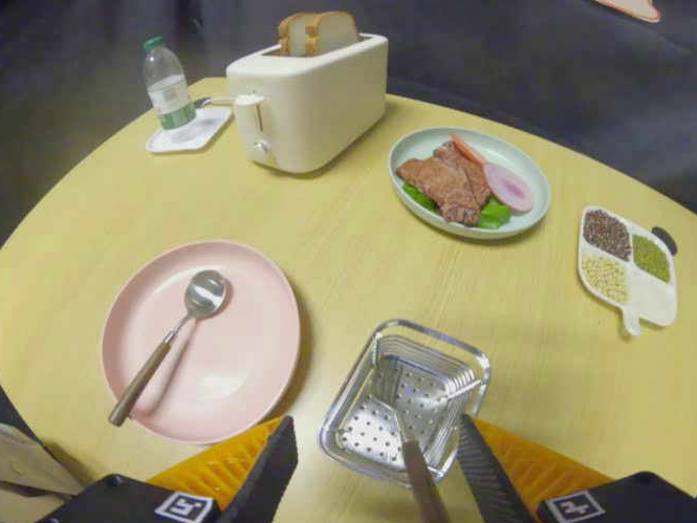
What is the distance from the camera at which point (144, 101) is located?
77.7 centimetres

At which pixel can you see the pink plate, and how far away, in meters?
[200, 340], 0.307 meters

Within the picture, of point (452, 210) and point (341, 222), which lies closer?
point (452, 210)

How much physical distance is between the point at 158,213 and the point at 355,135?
0.975 ft

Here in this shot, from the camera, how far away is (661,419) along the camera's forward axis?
0.21 metres

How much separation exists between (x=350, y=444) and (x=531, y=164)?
17.02 inches

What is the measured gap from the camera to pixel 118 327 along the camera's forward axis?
29.4 cm

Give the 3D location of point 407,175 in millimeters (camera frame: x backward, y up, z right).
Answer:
(-391, 118, 67)

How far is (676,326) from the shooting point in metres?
0.27

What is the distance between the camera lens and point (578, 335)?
284 mm

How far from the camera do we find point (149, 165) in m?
0.49

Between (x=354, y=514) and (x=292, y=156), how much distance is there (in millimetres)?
434

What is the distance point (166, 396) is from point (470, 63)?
2.392 feet

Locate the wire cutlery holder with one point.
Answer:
(406, 400)

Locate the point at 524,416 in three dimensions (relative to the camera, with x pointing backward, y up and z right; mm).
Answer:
(-248, -158, 156)

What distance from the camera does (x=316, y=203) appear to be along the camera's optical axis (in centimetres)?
40.5

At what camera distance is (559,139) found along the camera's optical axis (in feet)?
1.72

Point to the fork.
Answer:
(422, 486)

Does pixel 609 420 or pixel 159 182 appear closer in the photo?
pixel 609 420

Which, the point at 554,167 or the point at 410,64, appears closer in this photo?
the point at 554,167
